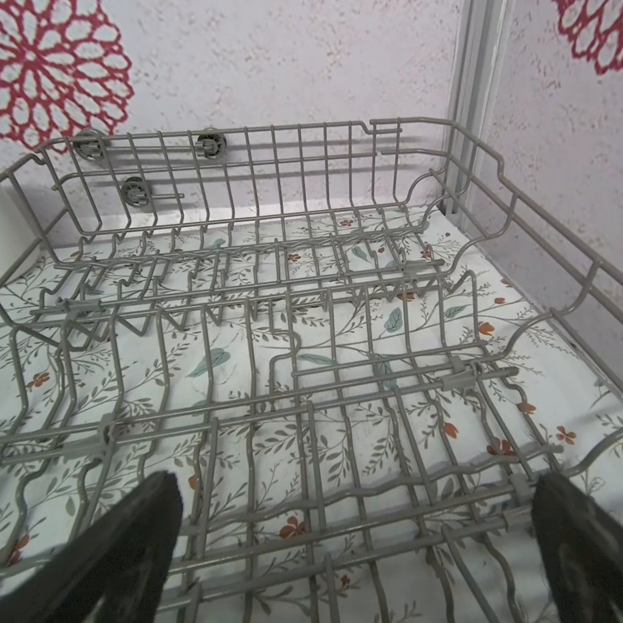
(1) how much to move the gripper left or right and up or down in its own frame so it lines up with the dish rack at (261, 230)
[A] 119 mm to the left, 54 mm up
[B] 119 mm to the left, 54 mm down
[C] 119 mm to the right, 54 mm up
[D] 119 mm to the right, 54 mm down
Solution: B
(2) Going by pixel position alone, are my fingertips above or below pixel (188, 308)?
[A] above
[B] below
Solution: B
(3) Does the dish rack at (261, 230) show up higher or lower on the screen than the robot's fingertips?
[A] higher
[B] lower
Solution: A
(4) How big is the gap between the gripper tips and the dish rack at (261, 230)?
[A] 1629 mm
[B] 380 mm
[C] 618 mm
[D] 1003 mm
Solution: B
